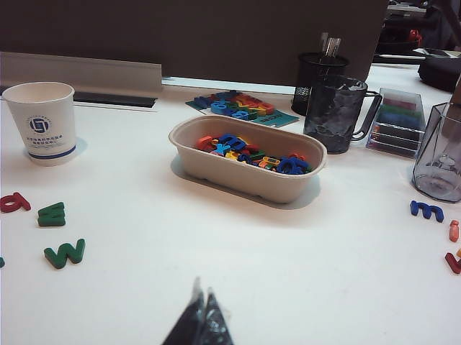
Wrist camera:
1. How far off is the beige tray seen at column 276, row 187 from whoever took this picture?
13.7 in.
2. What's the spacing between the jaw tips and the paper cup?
13.7 in.
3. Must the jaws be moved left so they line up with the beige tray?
No.
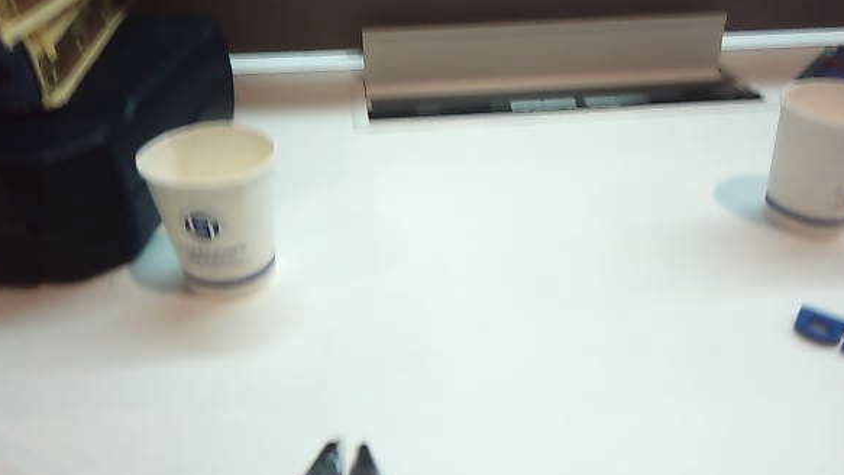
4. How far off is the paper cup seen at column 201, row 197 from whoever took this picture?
13.2 in.
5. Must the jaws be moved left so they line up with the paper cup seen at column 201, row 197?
Yes.
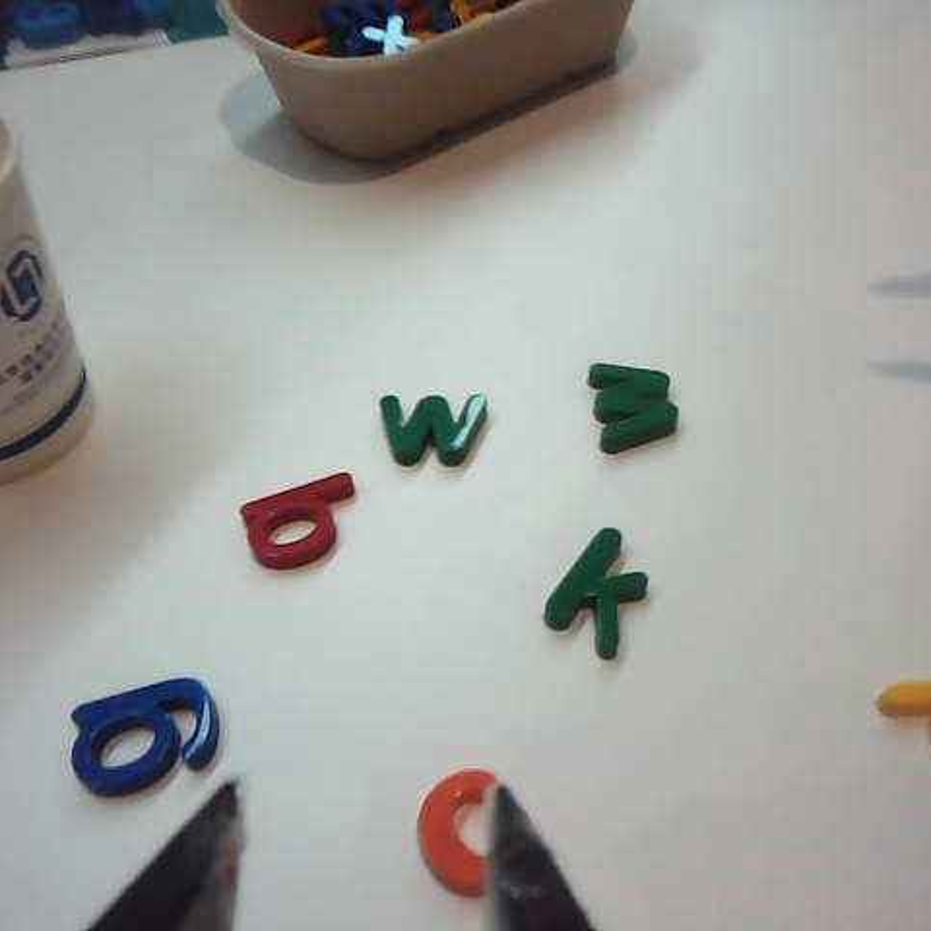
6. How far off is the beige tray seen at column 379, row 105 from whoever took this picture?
13.1 in.
